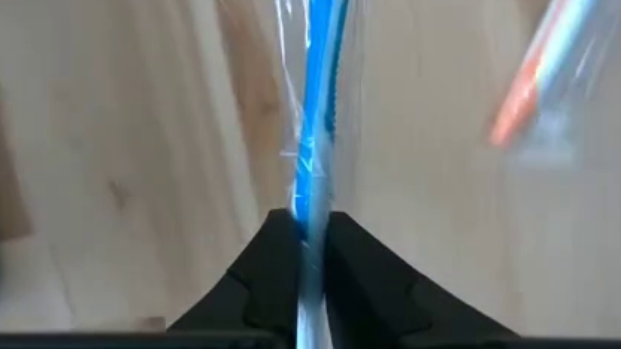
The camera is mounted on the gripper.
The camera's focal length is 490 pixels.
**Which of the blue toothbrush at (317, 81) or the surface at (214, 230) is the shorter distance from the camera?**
the blue toothbrush at (317, 81)

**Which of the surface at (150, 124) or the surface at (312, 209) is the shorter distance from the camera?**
the surface at (312, 209)

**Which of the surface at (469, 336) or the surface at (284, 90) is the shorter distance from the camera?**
the surface at (469, 336)

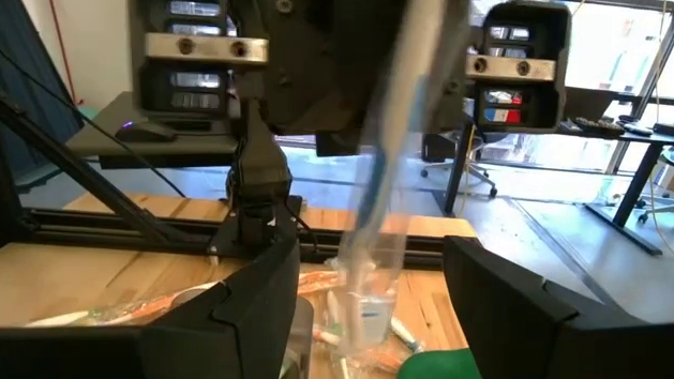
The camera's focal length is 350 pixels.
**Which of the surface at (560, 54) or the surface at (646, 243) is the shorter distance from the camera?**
the surface at (560, 54)

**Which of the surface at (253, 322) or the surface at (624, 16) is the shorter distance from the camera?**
the surface at (253, 322)

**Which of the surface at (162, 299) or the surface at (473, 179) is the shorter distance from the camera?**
the surface at (162, 299)

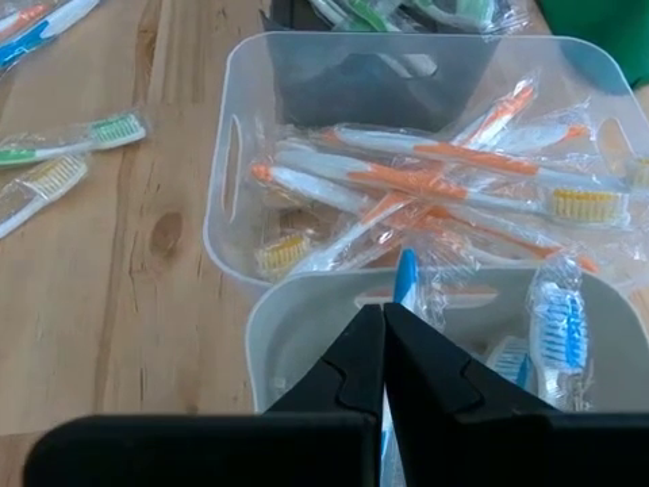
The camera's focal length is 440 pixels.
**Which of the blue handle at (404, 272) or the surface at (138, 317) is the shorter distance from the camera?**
the blue handle at (404, 272)

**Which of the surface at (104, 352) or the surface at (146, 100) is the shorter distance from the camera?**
the surface at (104, 352)

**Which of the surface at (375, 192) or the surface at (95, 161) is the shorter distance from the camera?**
the surface at (375, 192)

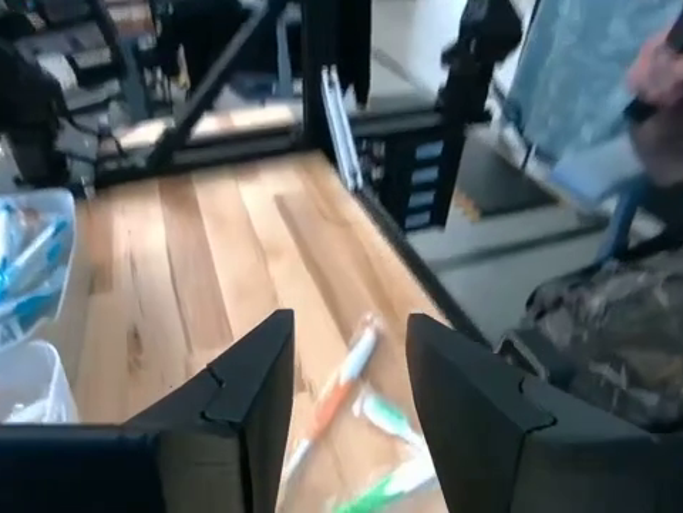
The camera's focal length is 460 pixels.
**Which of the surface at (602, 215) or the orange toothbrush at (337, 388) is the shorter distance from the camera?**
the orange toothbrush at (337, 388)

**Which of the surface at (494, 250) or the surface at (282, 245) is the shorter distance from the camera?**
the surface at (282, 245)

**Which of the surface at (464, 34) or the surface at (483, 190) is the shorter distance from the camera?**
the surface at (464, 34)

